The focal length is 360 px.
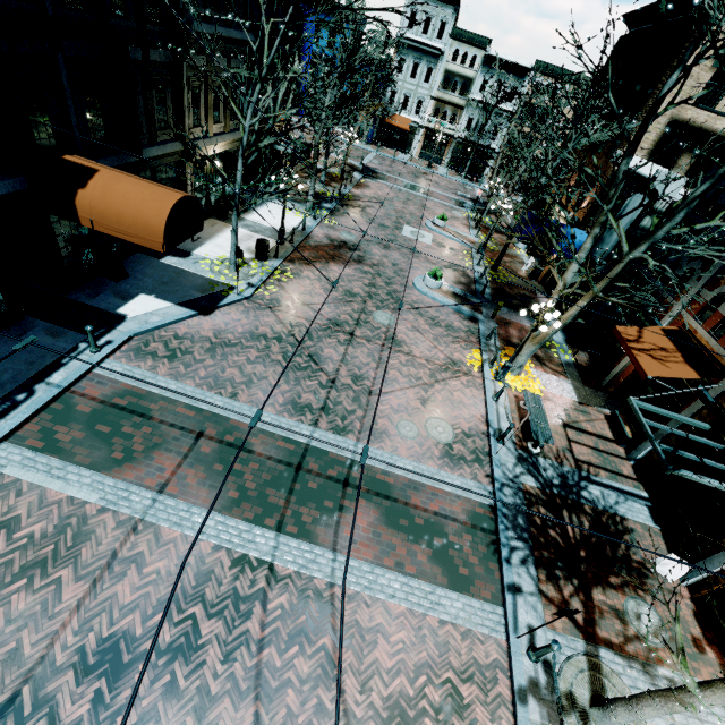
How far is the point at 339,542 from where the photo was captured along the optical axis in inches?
328

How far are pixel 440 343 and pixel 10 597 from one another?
46.2 feet

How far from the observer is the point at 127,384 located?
32.9 ft

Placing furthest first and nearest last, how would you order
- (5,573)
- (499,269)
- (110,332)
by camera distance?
(499,269) → (110,332) → (5,573)

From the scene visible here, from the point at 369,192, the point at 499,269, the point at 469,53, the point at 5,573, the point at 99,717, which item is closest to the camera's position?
the point at 99,717

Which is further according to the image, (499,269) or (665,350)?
(499,269)

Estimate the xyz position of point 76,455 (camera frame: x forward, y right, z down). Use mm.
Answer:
(8266, -6522, 2131)

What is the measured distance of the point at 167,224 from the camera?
9375 millimetres

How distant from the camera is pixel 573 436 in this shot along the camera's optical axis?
13078 mm

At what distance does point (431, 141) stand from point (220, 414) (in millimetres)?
45270

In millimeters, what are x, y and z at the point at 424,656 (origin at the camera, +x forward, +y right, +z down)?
(7137, 1215, 5787)

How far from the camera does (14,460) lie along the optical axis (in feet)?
25.8

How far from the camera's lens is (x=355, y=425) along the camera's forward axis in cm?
1103

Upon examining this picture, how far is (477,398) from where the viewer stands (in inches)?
531

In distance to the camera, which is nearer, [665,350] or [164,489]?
[164,489]

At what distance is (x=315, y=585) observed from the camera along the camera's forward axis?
7.57 metres

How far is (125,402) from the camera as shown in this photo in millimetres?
9594

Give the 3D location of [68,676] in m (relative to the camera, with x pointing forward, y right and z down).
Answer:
(5.74, -4.66, 4.98)

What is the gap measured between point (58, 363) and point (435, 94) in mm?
46365

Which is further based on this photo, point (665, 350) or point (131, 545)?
point (665, 350)

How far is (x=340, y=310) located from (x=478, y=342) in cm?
641

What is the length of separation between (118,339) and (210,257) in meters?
6.13

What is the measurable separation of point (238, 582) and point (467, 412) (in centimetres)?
866
